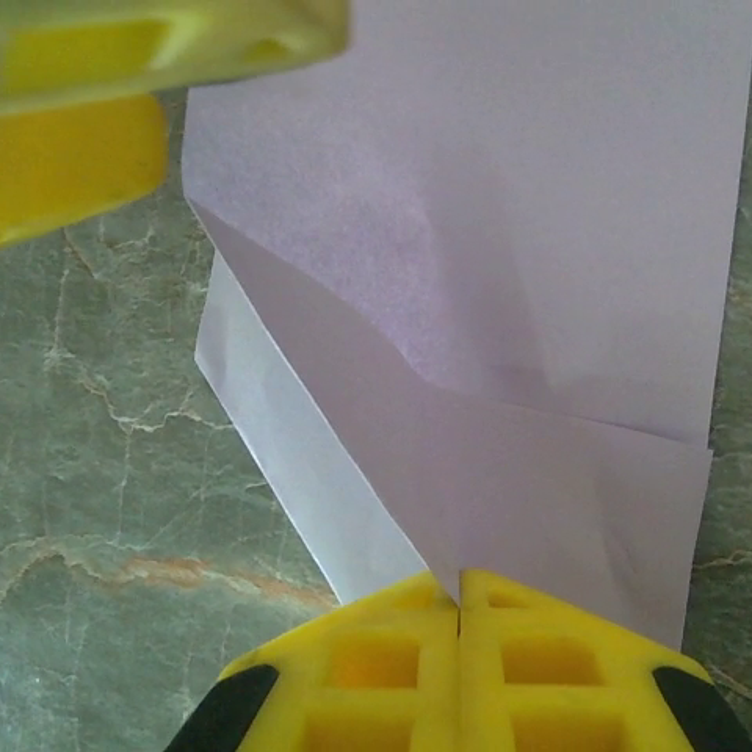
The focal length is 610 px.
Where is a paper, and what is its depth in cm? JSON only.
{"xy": [469, 215], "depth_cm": 11.1}
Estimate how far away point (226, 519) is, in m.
0.12
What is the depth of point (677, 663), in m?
0.07
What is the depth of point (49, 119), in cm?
8.7
